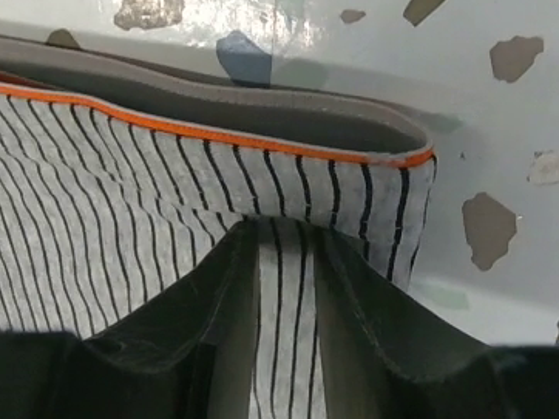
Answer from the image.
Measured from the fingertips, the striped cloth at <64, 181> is 2.5 in away.
